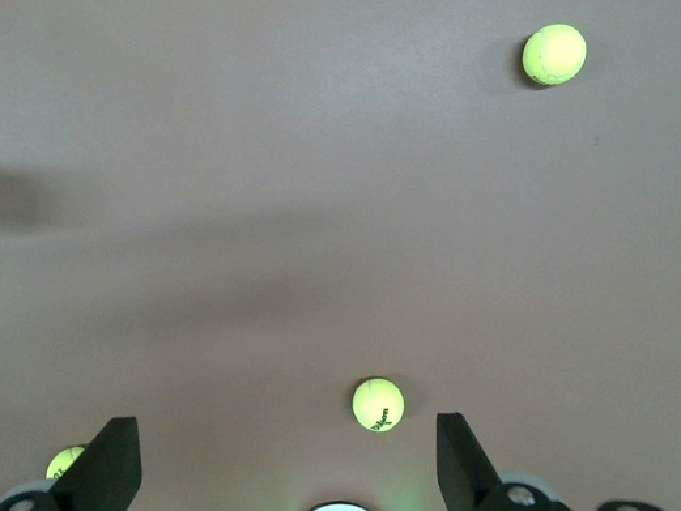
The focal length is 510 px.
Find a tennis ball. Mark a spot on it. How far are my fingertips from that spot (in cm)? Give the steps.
Where the fingertips would meet: at (288, 422), depth ≈ 16.4 cm
Tennis ball: at (556, 50), depth ≈ 55.5 cm
Ahead = object depth - fingertip depth = 55.5 - 16.4 = 39.1 cm
Right of the fingertips ≈ 26.9 cm
Down from the fingertips ≈ -26.8 cm
Straight-line distance = sqrt(ahead^2 + right^2 + down^2) = sqrt(39.1^2 + 26.9^2 + (-26.8)^2) = 54.5 cm
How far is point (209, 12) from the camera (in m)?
0.609
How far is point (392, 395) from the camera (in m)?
0.659
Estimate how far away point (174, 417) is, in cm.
72.9
